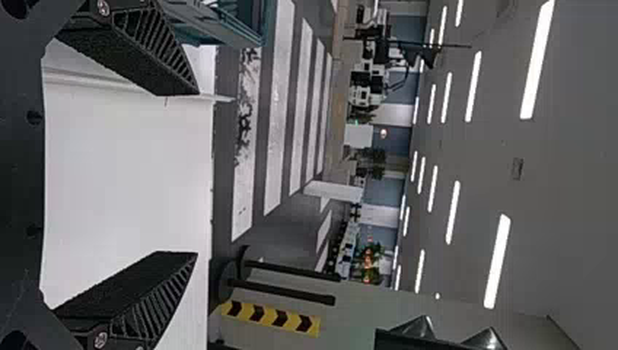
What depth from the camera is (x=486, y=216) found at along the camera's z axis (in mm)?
4441

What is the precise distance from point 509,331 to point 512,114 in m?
2.719

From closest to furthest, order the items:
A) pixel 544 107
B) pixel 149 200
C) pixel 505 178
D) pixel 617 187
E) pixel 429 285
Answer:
pixel 149 200 < pixel 617 187 < pixel 544 107 < pixel 505 178 < pixel 429 285

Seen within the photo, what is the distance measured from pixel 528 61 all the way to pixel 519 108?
1.819ft

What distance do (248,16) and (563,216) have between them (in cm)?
325.1

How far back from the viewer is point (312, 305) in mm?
2634

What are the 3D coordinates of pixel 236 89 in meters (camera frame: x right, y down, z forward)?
(-0.536, -0.623, 2.344)

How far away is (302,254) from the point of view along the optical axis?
5.515m

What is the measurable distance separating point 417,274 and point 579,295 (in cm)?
679.2

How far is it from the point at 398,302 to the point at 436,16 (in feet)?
36.800

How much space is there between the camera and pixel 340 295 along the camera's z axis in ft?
9.255

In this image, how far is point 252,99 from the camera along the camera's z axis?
8.736 feet

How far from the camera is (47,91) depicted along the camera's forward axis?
0.998 ft

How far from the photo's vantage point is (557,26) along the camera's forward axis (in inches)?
125.28

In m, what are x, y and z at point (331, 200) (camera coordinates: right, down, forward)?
(0.624, 0.752, 8.836)

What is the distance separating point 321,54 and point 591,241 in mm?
4121

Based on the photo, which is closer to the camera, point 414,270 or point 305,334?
point 305,334

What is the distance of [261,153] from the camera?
9.911 ft

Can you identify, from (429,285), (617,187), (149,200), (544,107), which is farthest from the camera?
(429,285)

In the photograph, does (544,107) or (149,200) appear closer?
(149,200)

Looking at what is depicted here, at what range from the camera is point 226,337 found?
2.456m

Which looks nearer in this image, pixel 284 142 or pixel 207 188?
pixel 207 188

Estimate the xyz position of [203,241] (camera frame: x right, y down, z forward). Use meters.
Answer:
(-0.211, 0.136, 0.630)
